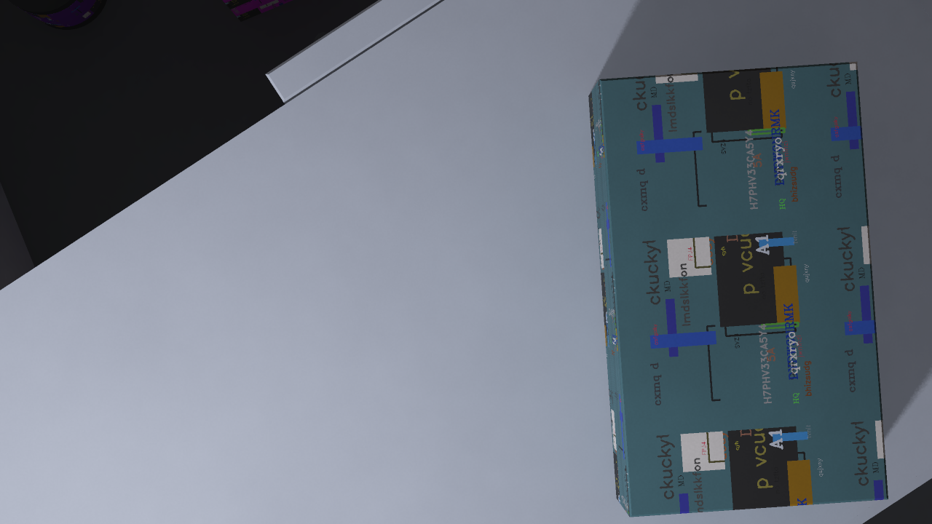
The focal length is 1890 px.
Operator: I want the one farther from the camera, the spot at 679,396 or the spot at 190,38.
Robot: My answer is the spot at 190,38.
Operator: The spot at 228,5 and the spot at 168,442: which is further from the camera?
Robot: The spot at 228,5, I'd say.
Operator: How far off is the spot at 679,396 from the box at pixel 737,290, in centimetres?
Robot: It's about 4.5 cm.
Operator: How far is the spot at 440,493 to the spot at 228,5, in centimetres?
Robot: Best guess: 61.5 cm.
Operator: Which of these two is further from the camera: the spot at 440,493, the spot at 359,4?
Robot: The spot at 359,4 is the more distant one.
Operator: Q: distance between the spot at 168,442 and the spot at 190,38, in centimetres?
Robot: It's about 65.8 cm.
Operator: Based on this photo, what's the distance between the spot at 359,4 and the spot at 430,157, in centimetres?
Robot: I'd say 62.8 cm.
